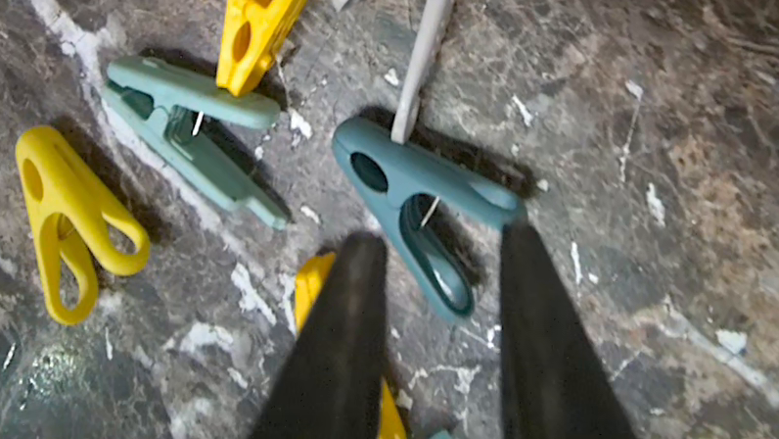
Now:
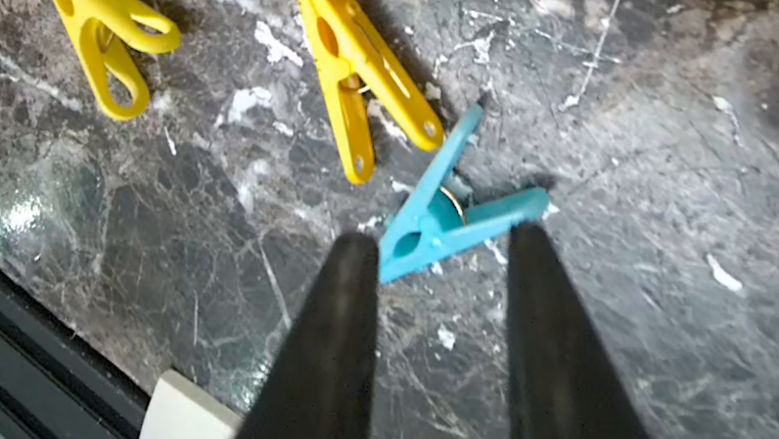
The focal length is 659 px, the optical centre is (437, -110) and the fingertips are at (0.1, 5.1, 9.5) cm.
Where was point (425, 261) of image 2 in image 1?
out of view
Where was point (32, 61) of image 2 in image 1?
out of view
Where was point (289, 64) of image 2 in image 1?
[260, 317]
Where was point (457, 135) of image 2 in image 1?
out of view
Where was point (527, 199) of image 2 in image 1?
out of view
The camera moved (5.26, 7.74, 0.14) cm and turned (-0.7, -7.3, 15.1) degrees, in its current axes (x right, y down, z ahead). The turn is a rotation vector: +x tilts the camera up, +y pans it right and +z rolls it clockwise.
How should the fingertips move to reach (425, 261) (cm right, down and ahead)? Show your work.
In image 1: out of view, so can't triangulate
Estimated depth ≈ 18.3 cm
Right of the camera ≈ -0.3 cm
Down from the camera ≈ 9.6 cm
From the fingertips = (right, down, depth) - fingertips = (-0.3, 9.6, 18.3) - (0.1, 5.1, 9.5) = (-0.4, 4.5, 8.8) cm
Between the fingers? no
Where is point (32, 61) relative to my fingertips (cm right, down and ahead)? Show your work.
In image 1: out of view, so can't triangulate
Estimated depth ≈ 25.7 cm
Right of the camera ≈ -15.8 cm
Down from the camera ≈ 6.2 cm
From the fingertips = (right, down, depth) - fingertips = (-15.8, 6.2, 25.7) - (0.1, 5.1, 9.5) = (-15.9, 1.1, 16.2) cm
Between the fingers? no
